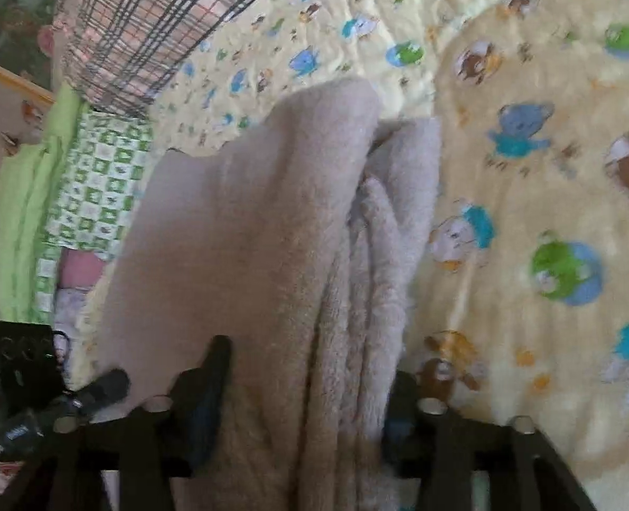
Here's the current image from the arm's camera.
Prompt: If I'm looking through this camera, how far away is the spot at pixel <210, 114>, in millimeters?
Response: 378 mm, roughly.

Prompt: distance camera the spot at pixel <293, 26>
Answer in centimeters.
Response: Somewhere near 26.6 cm.

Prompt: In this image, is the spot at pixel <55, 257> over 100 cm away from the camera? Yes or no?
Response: No.

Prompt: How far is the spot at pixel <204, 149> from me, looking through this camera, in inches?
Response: 14.7 in or so.

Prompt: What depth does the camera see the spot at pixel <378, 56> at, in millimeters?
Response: It's about 197 mm away.

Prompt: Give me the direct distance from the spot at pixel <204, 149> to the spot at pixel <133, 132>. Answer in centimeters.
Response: Roughly 40.9 cm in a straight line.

